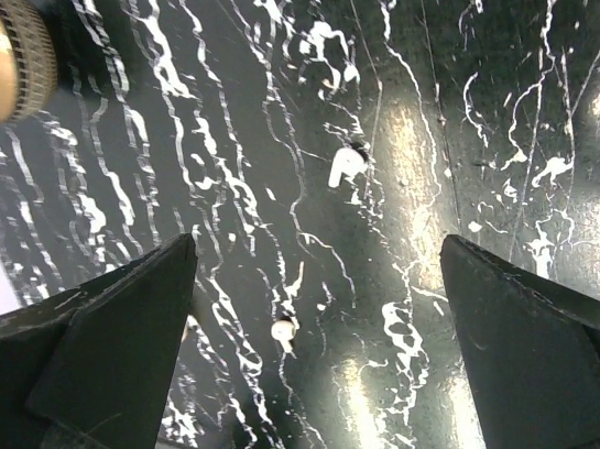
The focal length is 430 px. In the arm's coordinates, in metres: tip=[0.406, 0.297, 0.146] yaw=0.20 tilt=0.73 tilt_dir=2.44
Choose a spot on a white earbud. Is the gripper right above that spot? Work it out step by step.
White earbud: pixel (349, 162)
Where the gripper would land: (424, 161)
Offset right in the picture ~ -0.044 m
Offset up in the picture ~ -0.003 m
Picture right, in the arm's axes = (cos(yaw), sin(yaw)) = (cos(0.20), sin(0.20)) = (0.980, 0.199)
Picture up, in the arm's axes = (-sin(yaw), cos(yaw)) = (-0.199, 0.980)
Move = offset right * picture right + offset up * picture up = -0.044 * (0.980, 0.199) + (-0.003) * (-0.199, 0.980) = (-0.043, -0.012) m
Goal = tip + move = (0.406, 0.297) + (-0.043, -0.012) = (0.363, 0.285) m
Length of the move = sqrt((-0.043)**2 + (-0.012)**2) = 0.045 m
Lined up (within 0.02 m)? 0.045 >= 0.02, so no
